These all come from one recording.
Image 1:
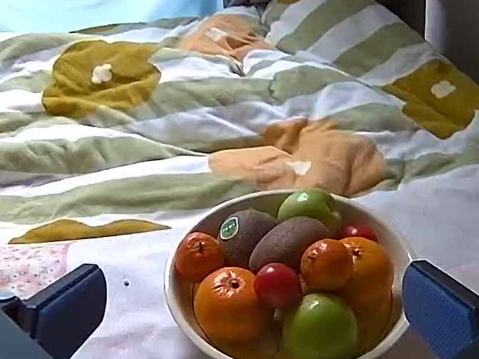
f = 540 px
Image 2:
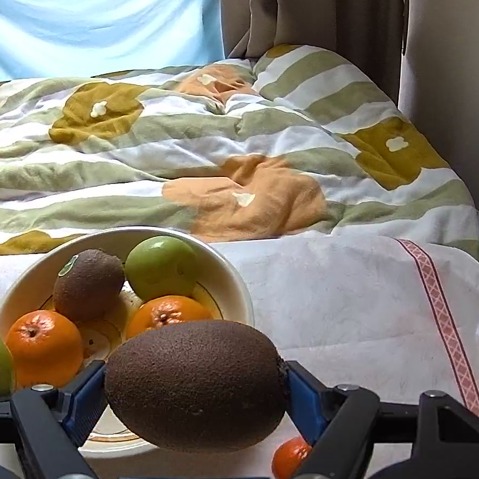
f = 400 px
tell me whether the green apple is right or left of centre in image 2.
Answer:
Left
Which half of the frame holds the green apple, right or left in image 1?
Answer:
Right
